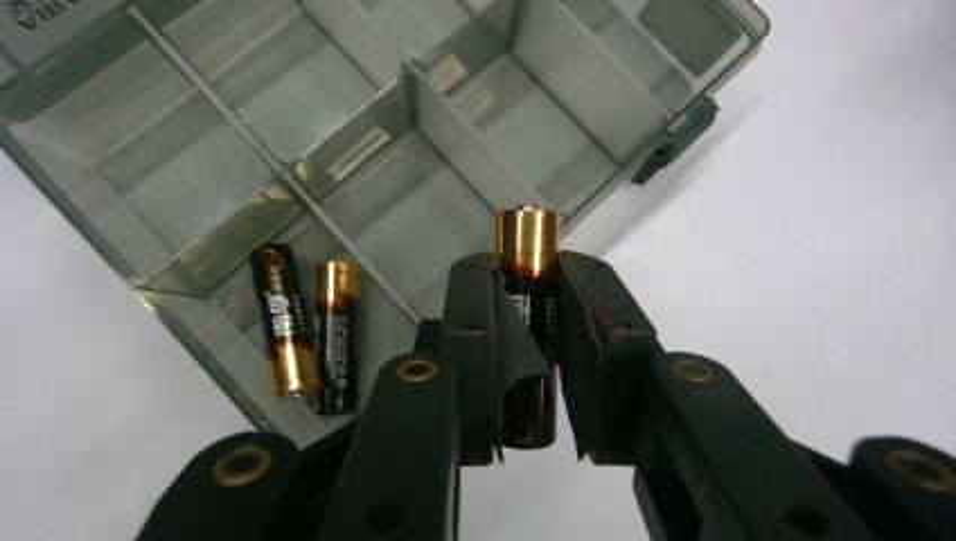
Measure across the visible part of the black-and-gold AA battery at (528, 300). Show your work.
True size ≈ 4.5 cm
Edge pixels: (528, 206), (528, 447)
Size in the image = 447 - 206 = 241 px
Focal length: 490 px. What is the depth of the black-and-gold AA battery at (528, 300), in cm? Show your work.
Depth = focal length · true size / size in the image = 490 · 4.5 / 241 = 9.1 cm
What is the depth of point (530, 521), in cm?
16.5
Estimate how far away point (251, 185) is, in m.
0.172
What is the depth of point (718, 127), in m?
0.194
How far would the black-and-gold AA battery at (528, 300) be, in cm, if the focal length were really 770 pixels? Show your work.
Depth = focal length · true size / size in the image = 770 · 4.5 / 241 = 14.4 cm
